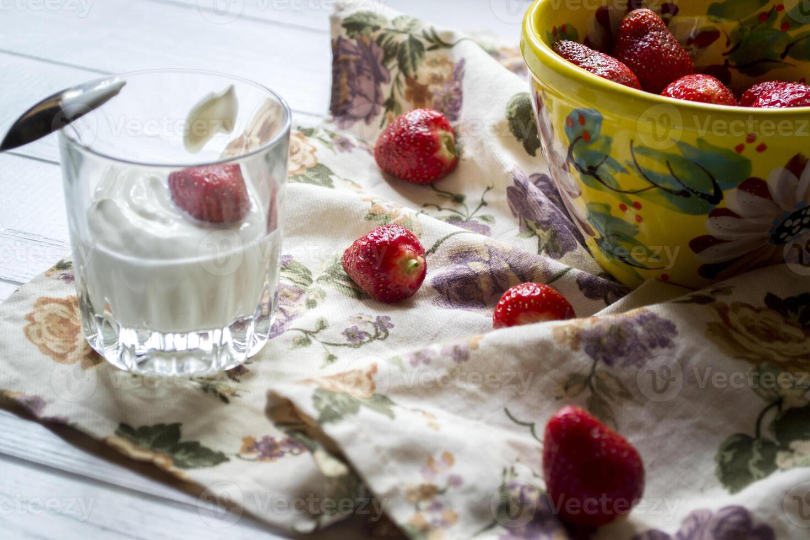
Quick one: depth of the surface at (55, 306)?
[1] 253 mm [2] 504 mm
[2] 504 mm
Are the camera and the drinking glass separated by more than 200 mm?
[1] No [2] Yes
[2] Yes
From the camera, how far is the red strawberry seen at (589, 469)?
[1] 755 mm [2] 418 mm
[2] 418 mm
